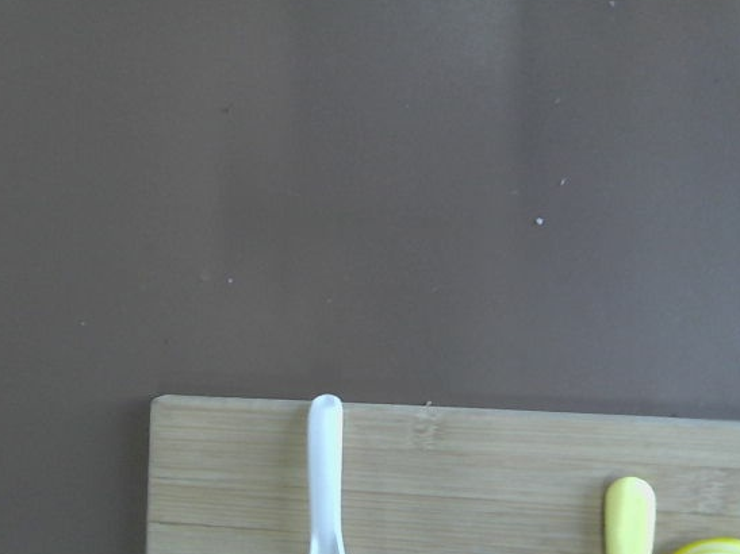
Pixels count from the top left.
### What's the depth of pixel column 455, row 351 in this frame?
12.8 inches, roughly.

### Is the camera more than 8 inches away from pixel column 571, row 91? (Y/N)
Y

### What is the distance between the camera and pixel column 478, row 180?
13.0 inches, roughly.

